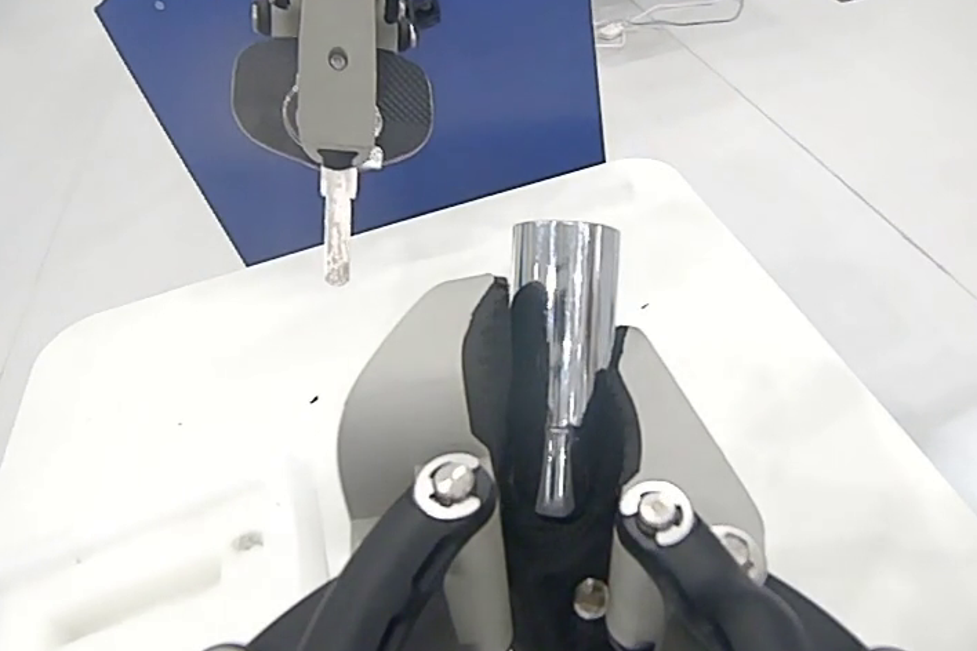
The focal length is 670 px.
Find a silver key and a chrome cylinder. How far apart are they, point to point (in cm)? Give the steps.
Silver key: at (334, 181), depth ≈ 19.7 cm
Chrome cylinder: at (574, 261), depth ≈ 11.3 cm
Gap across the image ≈ 7.9 cm
Depth gap = 19.7 - 11.3 = 8.4 cm
Total distance = √(gap across the image² + depth gap²) = √(7.9² + 8.4²) = 11.5 cm
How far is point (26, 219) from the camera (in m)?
1.913
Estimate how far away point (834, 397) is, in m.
0.432
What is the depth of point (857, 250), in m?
1.459
